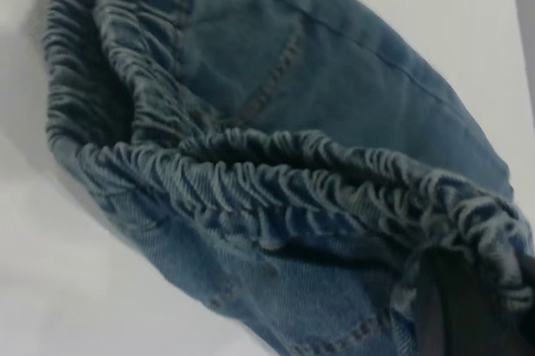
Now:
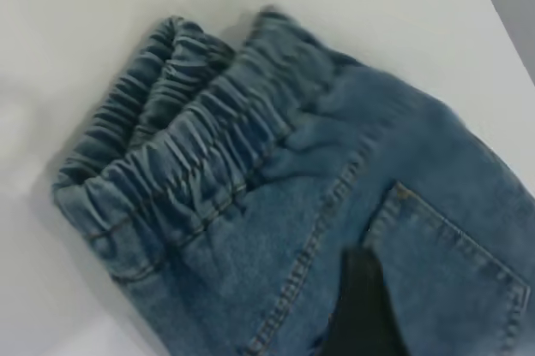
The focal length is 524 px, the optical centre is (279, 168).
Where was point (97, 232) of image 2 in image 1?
moved
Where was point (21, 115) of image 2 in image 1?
out of view
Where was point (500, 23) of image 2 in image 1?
out of view
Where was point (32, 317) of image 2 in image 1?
out of view
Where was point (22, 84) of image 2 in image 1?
out of view
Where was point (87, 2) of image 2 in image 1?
out of view
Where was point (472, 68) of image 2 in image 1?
out of view
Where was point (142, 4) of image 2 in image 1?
out of view
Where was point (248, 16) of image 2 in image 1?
out of view
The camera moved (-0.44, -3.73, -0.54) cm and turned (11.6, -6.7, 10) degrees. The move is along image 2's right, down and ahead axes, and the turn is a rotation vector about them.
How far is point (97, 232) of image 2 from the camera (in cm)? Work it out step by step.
In image 1: it moved, so can't triangulate
Depth by eye: about 19.5 cm
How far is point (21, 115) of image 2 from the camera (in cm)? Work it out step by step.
In image 1: out of view, so can't triangulate
Depth by eye: about 20.4 cm
